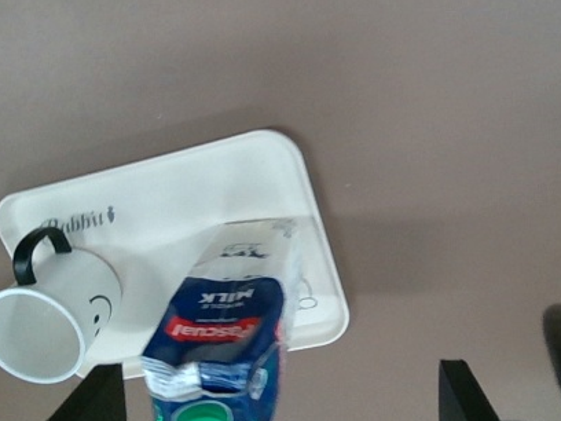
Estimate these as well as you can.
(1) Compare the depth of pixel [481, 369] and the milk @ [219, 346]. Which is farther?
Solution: Pixel [481, 369]
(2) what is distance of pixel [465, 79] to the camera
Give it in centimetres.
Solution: Around 41.3 cm
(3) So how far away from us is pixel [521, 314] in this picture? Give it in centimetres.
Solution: Around 49.1 cm
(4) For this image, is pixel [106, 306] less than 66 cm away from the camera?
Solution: Yes
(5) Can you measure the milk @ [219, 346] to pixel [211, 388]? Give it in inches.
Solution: Around 1.0 in
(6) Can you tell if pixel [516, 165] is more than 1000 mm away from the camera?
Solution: No
